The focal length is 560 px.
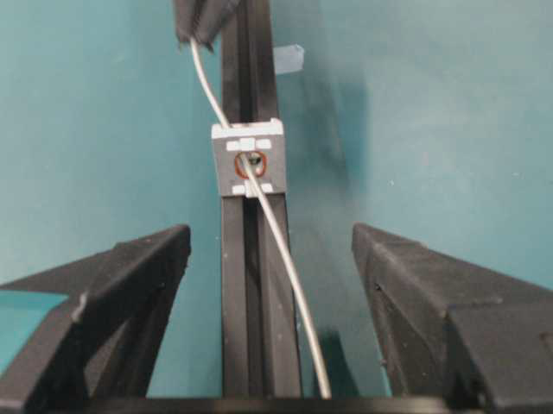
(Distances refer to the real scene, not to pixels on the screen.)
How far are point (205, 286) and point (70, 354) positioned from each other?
0.379 feet

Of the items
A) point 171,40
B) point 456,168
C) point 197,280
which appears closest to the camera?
point 197,280

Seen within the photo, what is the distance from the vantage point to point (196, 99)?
0.761 feet

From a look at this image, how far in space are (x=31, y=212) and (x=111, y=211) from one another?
2.9 cm

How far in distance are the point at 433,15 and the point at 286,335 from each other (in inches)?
7.33

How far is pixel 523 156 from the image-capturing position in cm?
22.1

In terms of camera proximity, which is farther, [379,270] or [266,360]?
[266,360]

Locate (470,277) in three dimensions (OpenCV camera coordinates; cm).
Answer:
(3.2, 1.0, 9.1)

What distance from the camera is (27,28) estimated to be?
0.831 ft

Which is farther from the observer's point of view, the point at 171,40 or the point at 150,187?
the point at 171,40

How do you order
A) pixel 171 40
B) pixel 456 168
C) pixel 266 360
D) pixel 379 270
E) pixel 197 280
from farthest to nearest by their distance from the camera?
pixel 171 40
pixel 456 168
pixel 197 280
pixel 266 360
pixel 379 270

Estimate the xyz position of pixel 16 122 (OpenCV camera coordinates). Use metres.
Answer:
(-0.103, -0.037, 0.226)

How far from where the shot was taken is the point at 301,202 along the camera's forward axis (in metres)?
0.210

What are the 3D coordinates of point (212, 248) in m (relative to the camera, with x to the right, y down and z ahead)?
(-0.021, 0.012, 0.197)

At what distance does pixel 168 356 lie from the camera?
177 mm

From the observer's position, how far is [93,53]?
0.807ft

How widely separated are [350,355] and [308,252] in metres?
0.039

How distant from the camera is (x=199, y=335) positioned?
181 mm

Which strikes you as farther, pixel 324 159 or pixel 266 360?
pixel 324 159

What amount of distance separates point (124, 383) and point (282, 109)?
0.148 m

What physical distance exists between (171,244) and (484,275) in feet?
0.233

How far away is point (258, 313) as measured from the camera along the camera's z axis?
152mm

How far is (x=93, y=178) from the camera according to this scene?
0.212 m
